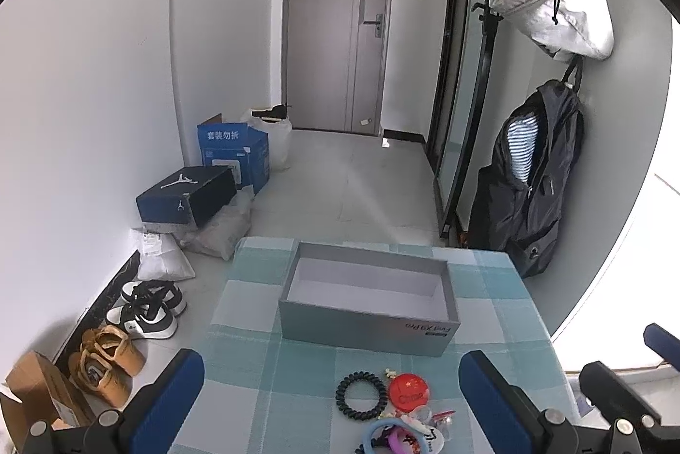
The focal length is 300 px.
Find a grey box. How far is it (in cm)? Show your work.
Location: (342, 297)
Edges: (365, 349), (376, 251)
Size in pixels = √((376 − 365)² + (349 − 251)²) = 99 px
True size ≈ 11.5 cm
Distance = focal length × true size / size in pixels = 300 × 11.5 / 99 = 34.8 cm
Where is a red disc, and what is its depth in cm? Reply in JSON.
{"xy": [409, 391], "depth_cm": 27.3}
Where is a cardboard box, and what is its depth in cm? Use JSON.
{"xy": [237, 146], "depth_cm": 124.4}
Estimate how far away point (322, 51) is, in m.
1.935
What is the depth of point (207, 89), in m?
1.230
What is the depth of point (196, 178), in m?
1.024
